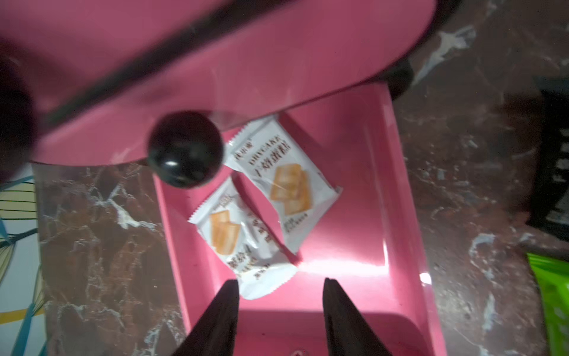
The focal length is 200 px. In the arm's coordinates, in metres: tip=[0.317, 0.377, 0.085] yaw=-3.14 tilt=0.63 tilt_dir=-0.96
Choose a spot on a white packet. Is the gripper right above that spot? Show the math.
White packet: pixel (236, 234)
Where the gripper would land: (312, 249)
Offset right in the image ≈ -0.054 m
Offset up in the image ≈ 0.010 m
Image right, in the arm's axes = (cos(yaw), sin(yaw)) = (cos(-3.14), sin(-3.14)) = (-1.000, -0.002)
Image up, in the arm's axes = (-sin(yaw), cos(yaw)) = (0.002, -1.000)
Move = offset right * image right + offset up * image up = -0.054 * (-1.000, -0.002) + 0.010 * (0.002, -1.000) = (0.054, -0.010) m
Goal = tip + move = (0.317, 0.377) + (0.054, -0.010) = (0.371, 0.367) m
Distance to move = sqrt(0.054^2 + (-0.010)^2) = 0.055 m
Lined up (within 0.02 m)? 0.055 >= 0.02, so no
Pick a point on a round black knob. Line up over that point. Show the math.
Round black knob: pixel (186, 141)
Where the gripper would land: (312, 249)
Offset right in the image ≈ -0.025 m
Offset up in the image ≈ 0.061 m
Image right, in the arm's axes = (cos(yaw), sin(yaw)) = (cos(-3.14), sin(-3.14)) = (-1.000, -0.002)
Image up, in the arm's axes = (-sin(yaw), cos(yaw)) = (0.002, -1.000)
Move = offset right * image right + offset up * image up = -0.025 * (-1.000, -0.002) + 0.061 * (0.002, -1.000) = (0.025, -0.061) m
Goal = tip + move = (0.317, 0.377) + (0.025, -0.061) = (0.342, 0.316) m
Distance to move = sqrt(0.025^2 + (-0.061)^2) = 0.066 m
Lined up before the move (within 0.02 m)? 0.066 >= 0.02, so no
